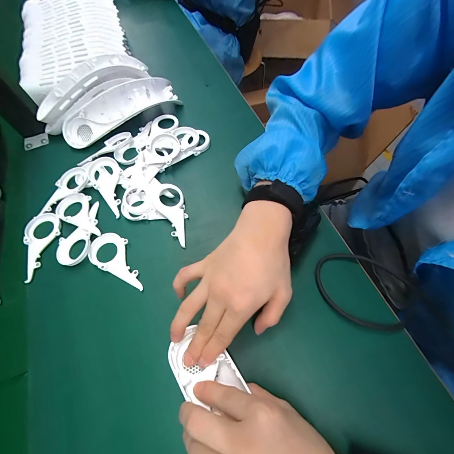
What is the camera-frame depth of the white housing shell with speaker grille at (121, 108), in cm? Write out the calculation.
Edge pixels: (62, 134), (171, 83)
Real size parallel to the image plane ≈ 19.6 cm
Apparent size = √((171 - 62)² + (134 - 83)²) = 120 px
Focal length ≈ 240 px
Distance = focal length × real size / apparent size = 240 × 19.6 / 120 = 39.2 cm
